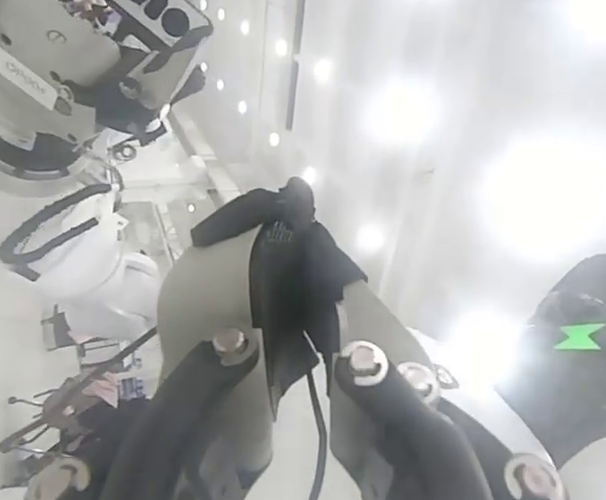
[request] So how far away from us is the surface at (306, 368) in this picture?
[reply] It's roughly 13 centimeters from the lens.
[request] Range to the surface at (136, 12)?
[reply] Close to 24 centimeters.
[request] Measure the surface at (306, 368) to the surface at (426, 57), straight line.
[reply] approx 393 centimeters
[request] Give me the direct distance from the surface at (501, 474) to the surface at (154, 77).
[reply] 24 centimeters or so.
[request] Give me the direct distance from the surface at (597, 119) to the surface at (509, 117).
[reply] Just about 57 centimeters.
[request] What is the distance between the camera and the surface at (501, 474)?
[reply] About 8 centimeters.
[request] Estimate the camera's range to the surface at (154, 77).
[reply] It's 25 centimeters away.
[request] Which is nearer in depth, the surface at (426, 57) or the surface at (509, 117)?
[reply] Pretty sure it's the surface at (509, 117).
